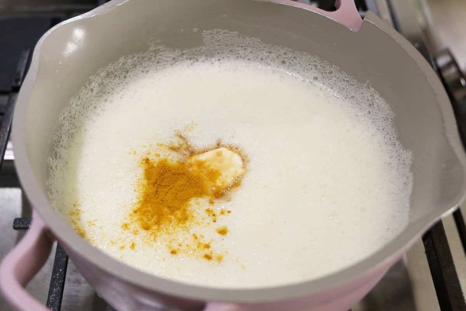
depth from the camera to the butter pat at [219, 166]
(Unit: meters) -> 0.383
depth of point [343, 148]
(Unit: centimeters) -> 40.3
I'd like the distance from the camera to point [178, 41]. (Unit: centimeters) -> 43.4
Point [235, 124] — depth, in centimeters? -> 41.5
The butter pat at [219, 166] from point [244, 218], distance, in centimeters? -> 3.7
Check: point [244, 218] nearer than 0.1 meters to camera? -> nope
